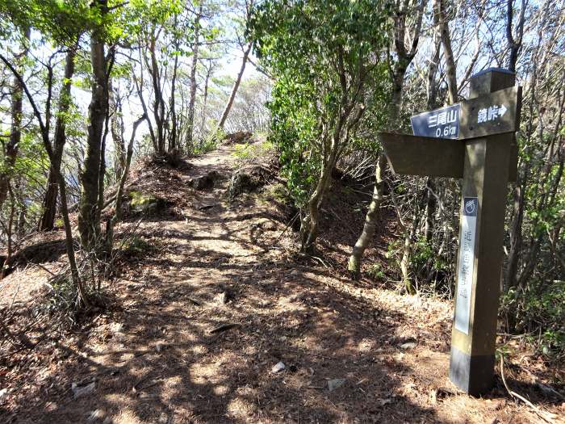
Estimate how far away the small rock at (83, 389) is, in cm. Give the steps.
Edge pixels: (71, 389), (96, 386)
Real size ~ 25.0 cm
Size in the image = sqrt((96 - 71)**2 + (389 - 386)**2) = 25 px
Focal length ~ 340 px
Depth = focal length * real size / size in the image = 340 * 25.0 / 25 = 340.0 cm
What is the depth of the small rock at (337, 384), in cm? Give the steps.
Edge pixels: (327, 385), (345, 380)
Real size ~ 17.9 cm
Size in the image = sqrt((345 - 327)**2 + (385 - 380)**2) = 19 px
Depth = focal length * real size / size in the image = 340 * 17.9 / 19 = 320.3 cm
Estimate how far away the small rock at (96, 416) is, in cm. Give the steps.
Edge pixels: (89, 415), (109, 419)
Real size ~ 18.0 cm
Size in the image = sqrt((109 - 89)**2 + (419 - 415)**2) = 20 px
Depth = focal length * real size / size in the image = 340 * 18.0 / 20 = 306.0 cm
